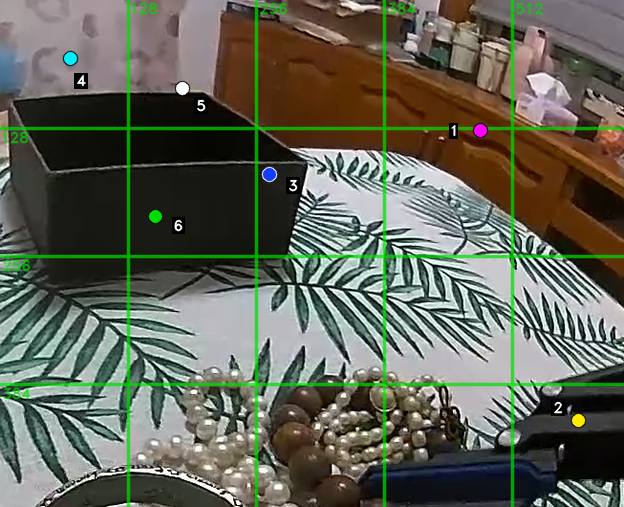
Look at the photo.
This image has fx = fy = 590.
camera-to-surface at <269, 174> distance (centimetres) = 28.6
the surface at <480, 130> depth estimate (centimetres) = 146.8
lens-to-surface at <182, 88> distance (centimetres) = 230.3
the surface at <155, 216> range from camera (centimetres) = 26.2
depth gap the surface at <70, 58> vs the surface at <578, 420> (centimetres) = 180.6
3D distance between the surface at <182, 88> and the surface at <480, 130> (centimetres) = 129.2
